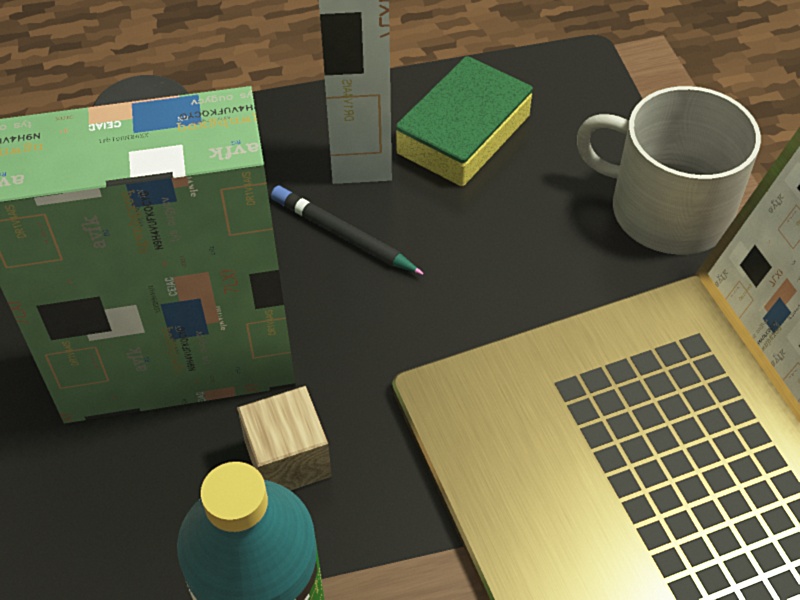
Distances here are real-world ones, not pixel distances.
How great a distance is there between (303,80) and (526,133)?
49.01 inches

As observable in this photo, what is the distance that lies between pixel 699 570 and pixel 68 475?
0.40 m

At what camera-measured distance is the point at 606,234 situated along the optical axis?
86.3cm

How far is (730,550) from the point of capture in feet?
2.28

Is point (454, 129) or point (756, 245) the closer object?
point (756, 245)

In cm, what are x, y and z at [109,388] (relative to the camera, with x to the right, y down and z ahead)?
(-18.8, 5.7, 74.4)

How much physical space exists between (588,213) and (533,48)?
0.626 feet

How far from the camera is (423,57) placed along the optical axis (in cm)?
214.6

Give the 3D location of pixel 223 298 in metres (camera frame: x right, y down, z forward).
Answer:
(-0.106, -0.001, 0.692)

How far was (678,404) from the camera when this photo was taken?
0.76 m

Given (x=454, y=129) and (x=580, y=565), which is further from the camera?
(x=454, y=129)

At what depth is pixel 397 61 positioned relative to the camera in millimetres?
2140

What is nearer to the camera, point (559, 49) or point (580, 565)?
point (580, 565)

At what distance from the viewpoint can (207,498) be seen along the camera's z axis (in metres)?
0.54

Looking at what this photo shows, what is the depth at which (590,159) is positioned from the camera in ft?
2.85

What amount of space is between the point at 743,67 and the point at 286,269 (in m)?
1.52

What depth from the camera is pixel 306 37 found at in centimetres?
218.2
